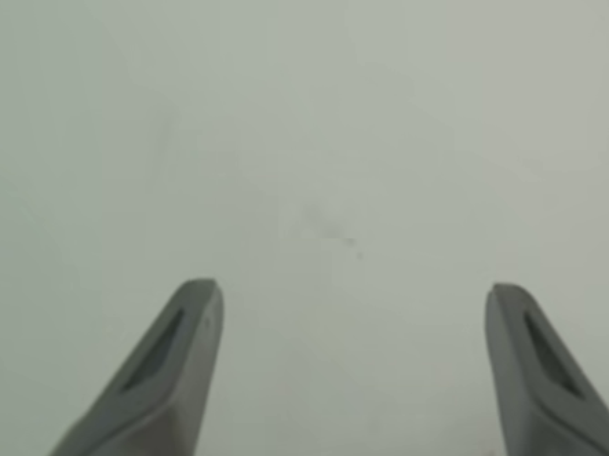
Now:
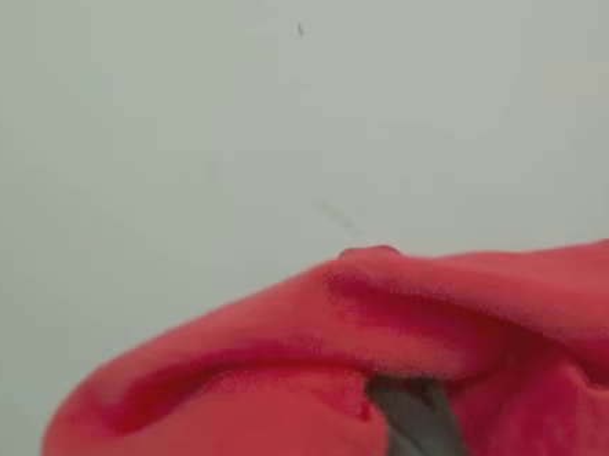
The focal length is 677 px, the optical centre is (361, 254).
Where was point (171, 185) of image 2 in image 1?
[95, 149]
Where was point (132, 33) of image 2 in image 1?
out of view
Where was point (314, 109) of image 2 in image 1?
[325, 67]
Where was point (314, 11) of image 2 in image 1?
out of view
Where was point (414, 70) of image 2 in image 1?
[478, 33]
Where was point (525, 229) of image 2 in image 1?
[592, 281]
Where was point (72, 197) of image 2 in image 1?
out of view
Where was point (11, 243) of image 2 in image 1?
out of view
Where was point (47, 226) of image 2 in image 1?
out of view
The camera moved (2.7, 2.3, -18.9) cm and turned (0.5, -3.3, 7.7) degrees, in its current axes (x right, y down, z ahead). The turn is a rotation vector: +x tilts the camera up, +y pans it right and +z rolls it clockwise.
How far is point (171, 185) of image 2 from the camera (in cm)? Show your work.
Match in image 1: (95, 149)
Lens distortion: small
Corrected for the turn = (95, 149) rotated by (-0.5, 3.3, -7.7) degrees = (128, 190)
Parallax in x = 128 - 171 = -43 px
Pixels from centre = 128 - 361 = -233 px
Depth = (focal length * move right - pixels from centre * move ahead) / parallax = (677 * 2.7 - (-233) * (-18.9)) / (-43) = (1827.9 - 4403.7) / (-43) = -2575.8 / (-43) = 59.9 cm
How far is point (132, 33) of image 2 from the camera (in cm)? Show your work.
Match in image 1: out of view, so can't triangulate
Depth by eye ~ 54.5 cm
